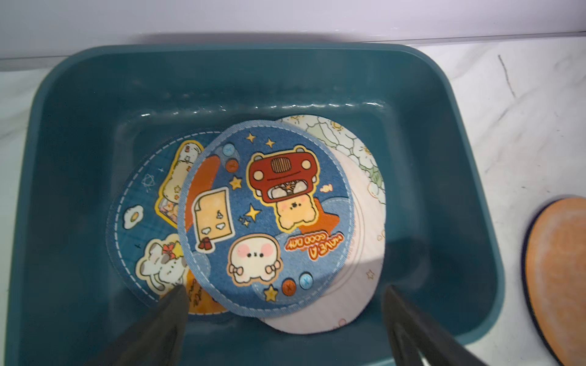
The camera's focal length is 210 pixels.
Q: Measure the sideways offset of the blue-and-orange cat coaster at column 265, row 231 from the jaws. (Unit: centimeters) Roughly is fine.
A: 2 to the left
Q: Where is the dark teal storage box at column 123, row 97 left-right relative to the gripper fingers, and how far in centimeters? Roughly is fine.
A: 16 to the left
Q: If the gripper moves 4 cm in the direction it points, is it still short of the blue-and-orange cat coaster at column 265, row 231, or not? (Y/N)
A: Y
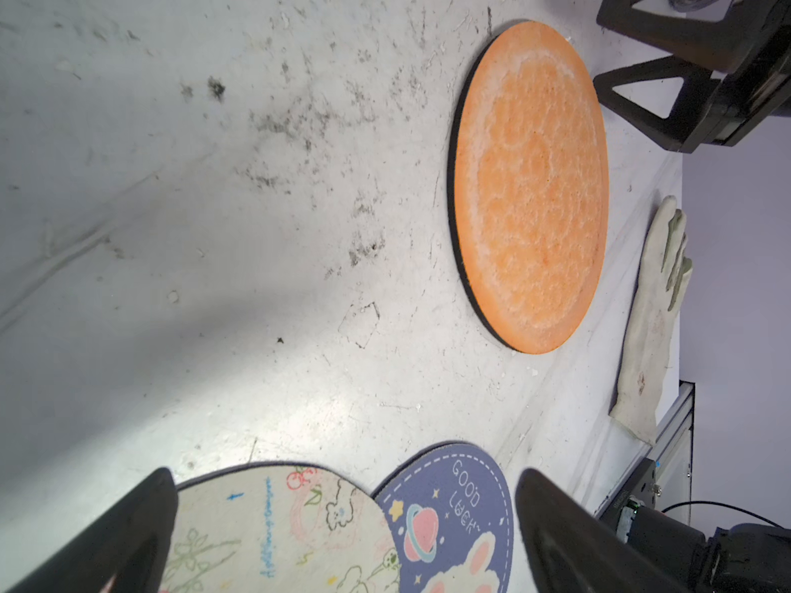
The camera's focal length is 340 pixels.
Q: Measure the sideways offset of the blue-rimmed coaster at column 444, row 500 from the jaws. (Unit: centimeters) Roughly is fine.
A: 6 to the right
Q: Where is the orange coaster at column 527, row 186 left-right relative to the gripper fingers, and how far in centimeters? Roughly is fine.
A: 12 to the right
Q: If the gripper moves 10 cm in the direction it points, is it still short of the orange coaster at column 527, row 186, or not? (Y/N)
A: Y
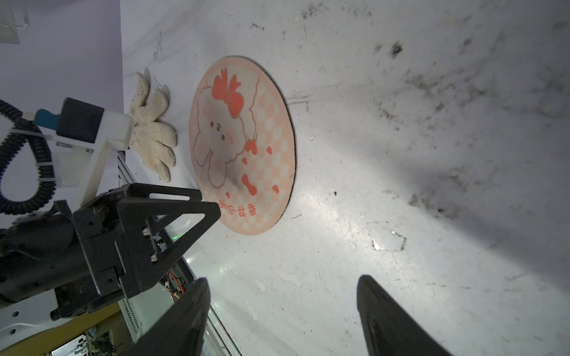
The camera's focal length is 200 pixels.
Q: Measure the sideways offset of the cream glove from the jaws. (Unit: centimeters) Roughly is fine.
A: 23 to the left
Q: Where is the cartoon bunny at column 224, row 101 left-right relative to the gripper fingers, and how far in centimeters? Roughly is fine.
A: 6 to the left
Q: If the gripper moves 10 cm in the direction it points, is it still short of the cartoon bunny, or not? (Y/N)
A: Y
